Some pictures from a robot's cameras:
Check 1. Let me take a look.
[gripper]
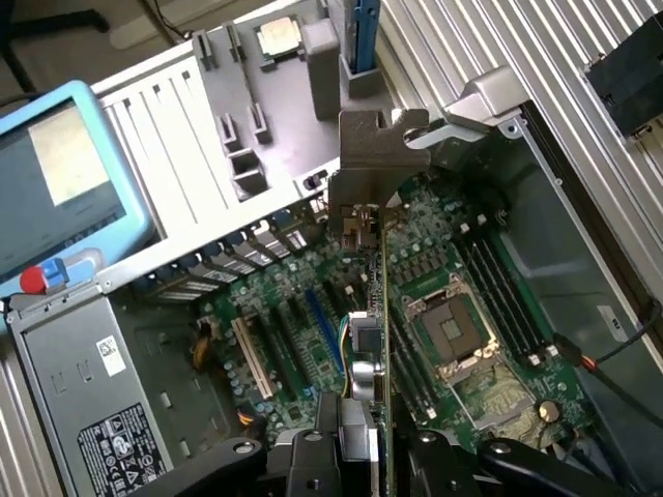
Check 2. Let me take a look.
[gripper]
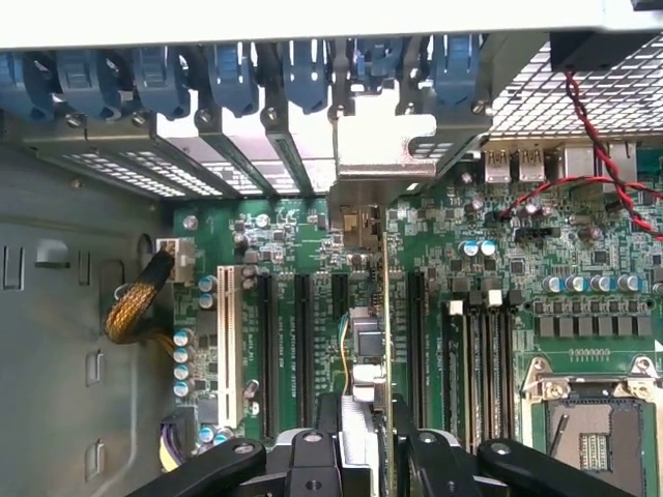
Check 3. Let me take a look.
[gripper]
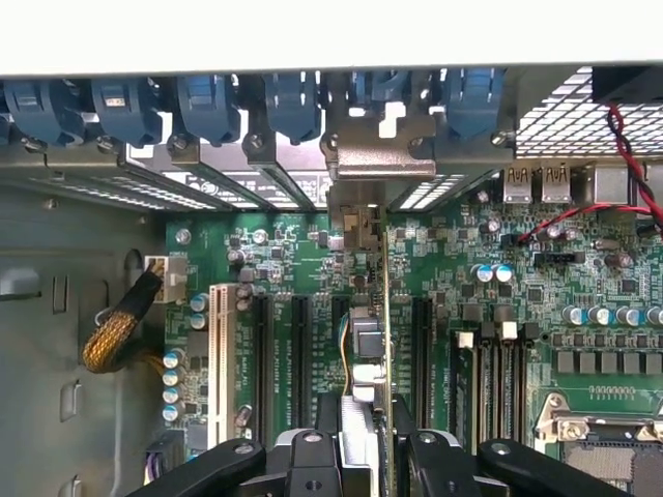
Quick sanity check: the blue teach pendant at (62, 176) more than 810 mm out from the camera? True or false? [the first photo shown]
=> false
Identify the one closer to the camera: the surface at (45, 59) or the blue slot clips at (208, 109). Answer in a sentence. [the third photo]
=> Of the surface at (45, 59) and the blue slot clips at (208, 109), nearest the camera position is the surface at (45, 59).
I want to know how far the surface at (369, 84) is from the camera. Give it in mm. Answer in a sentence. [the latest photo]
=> In camera coordinates, the surface at (369, 84) has a depth of 98 mm.
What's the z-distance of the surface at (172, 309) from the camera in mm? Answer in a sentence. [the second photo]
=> The camera is separated from the surface at (172, 309) by 231 mm.
